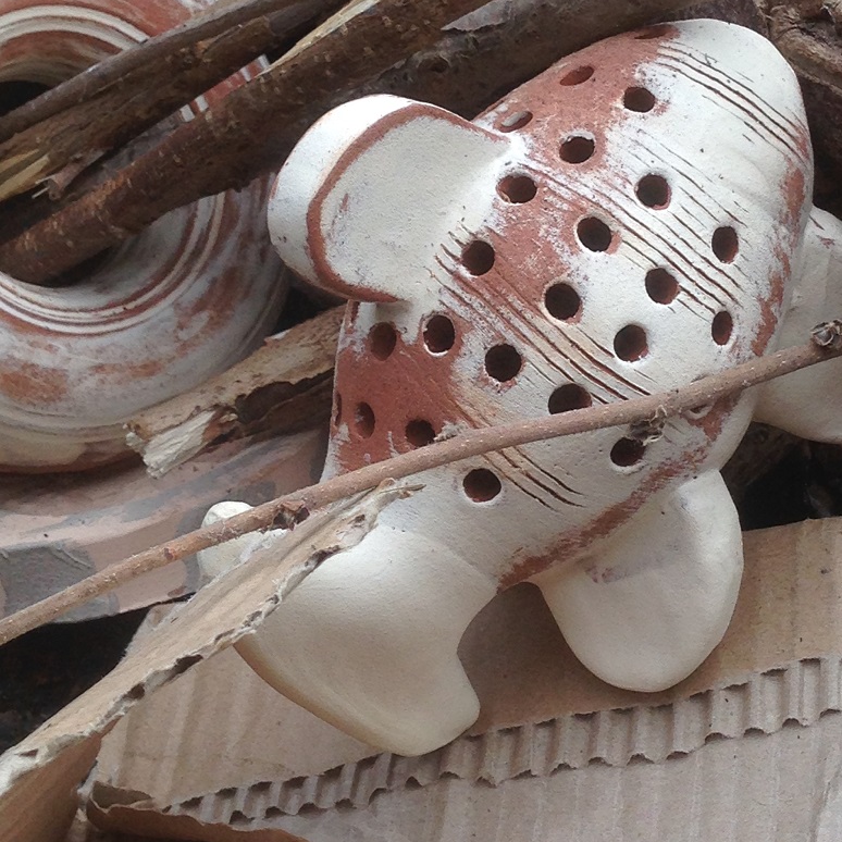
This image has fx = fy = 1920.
[request] Distance of the small painted pottery object at pixel (552, 325) from the lens?
[reply] Around 44.6 cm
[request] Identify the one closer to the camera: the surface at (488, 494) or the surface at (151, 273).
[reply] The surface at (488, 494)
[request] the depth at the surface at (657, 412)?
[reply] Around 44.1 cm
[request] Taking depth into account, what's the distance between the small painted pottery object at pixel (552, 325) and the surface at (657, 412)?
[reply] Around 3.2 cm
